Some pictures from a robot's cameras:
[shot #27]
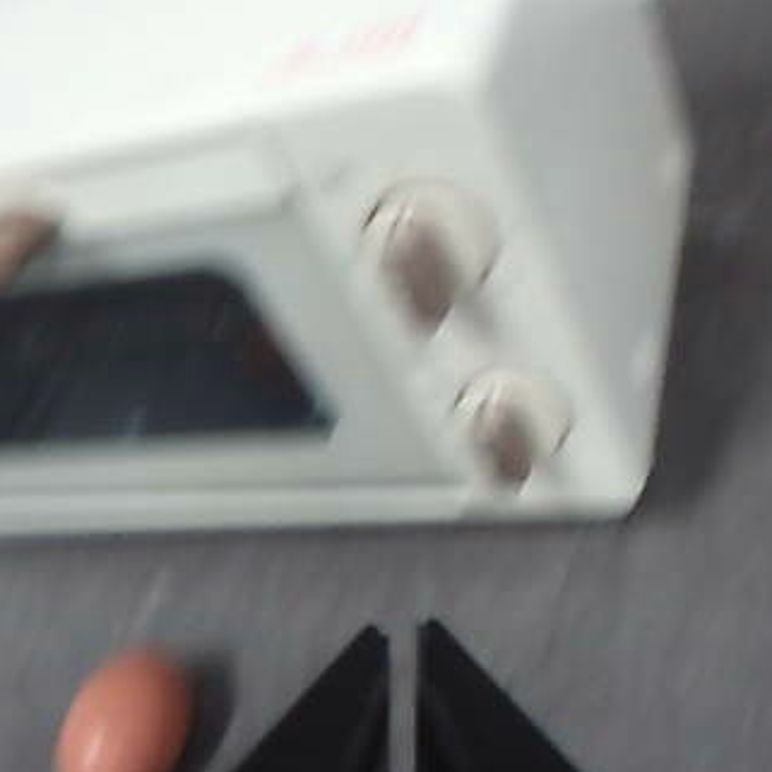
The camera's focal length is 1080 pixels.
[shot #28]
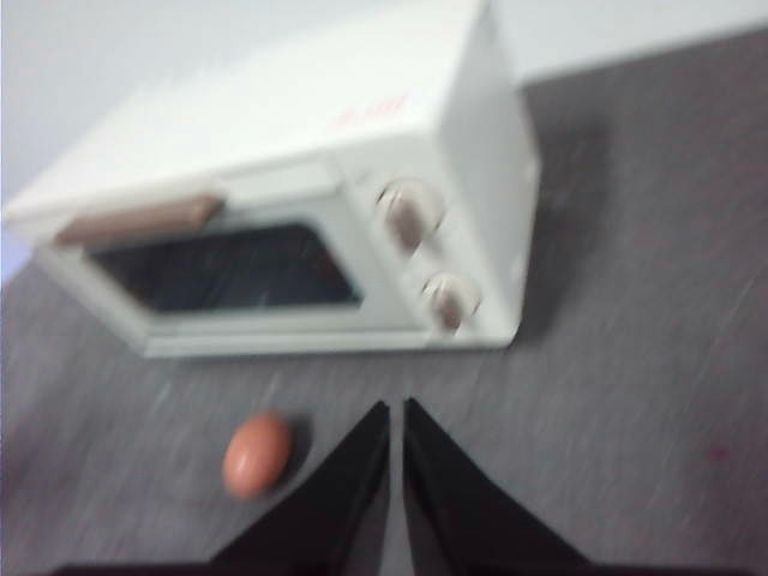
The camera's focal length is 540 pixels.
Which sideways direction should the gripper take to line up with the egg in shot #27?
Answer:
Left.
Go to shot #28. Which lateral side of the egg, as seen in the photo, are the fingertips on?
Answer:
Right.
